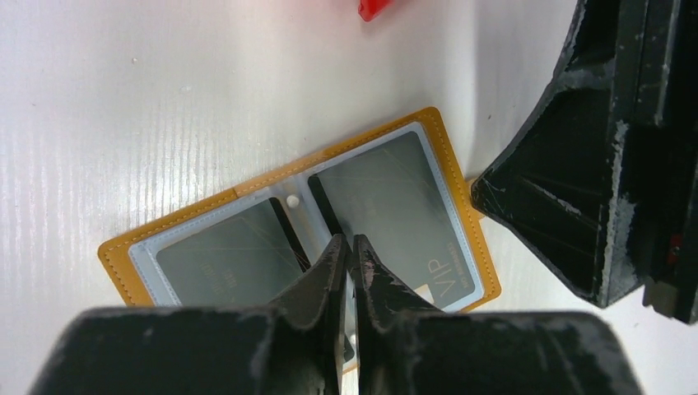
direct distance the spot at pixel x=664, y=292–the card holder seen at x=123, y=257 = 7.3 inches
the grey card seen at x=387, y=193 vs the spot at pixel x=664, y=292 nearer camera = the spot at pixel x=664, y=292
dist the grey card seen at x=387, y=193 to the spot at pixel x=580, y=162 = 3.2 inches
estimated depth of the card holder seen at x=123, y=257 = 5.9 inches
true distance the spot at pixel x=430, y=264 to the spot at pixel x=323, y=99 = 3.7 inches
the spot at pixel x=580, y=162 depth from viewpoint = 4.4 inches
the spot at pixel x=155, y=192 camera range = 6.0 inches
